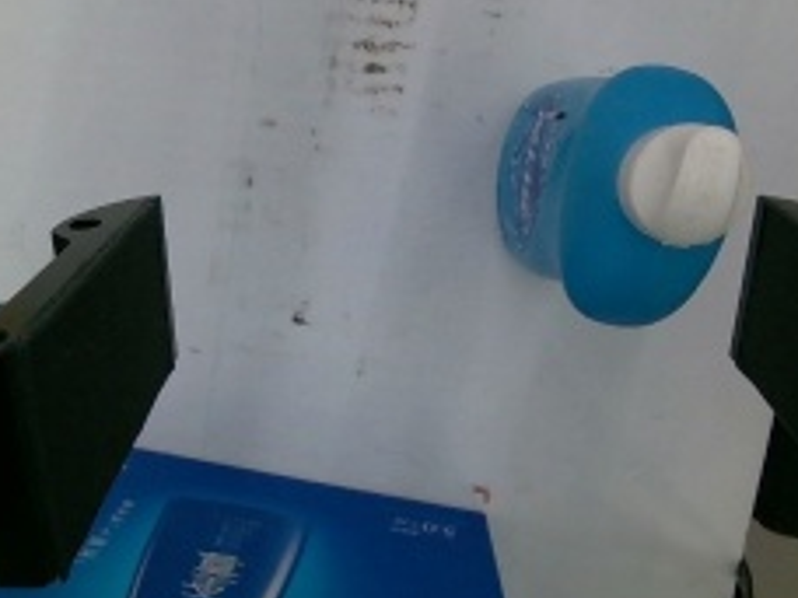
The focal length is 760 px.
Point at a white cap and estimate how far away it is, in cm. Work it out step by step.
Location: (684, 176)
Opposite edges: (622, 196), (746, 175)
Span in the image = sqrt((746 - 622)^2 + (196 - 175)^2) = 126 px
Actual span ≈ 3.1 cm
Depth = focal length * actual span / span in the image = 760 * 3.1 / 126 = 18.7 cm
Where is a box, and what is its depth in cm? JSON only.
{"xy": [232, 554], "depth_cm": 32.0}
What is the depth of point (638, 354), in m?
0.40
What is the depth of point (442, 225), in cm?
39.4
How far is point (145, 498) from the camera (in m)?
0.35
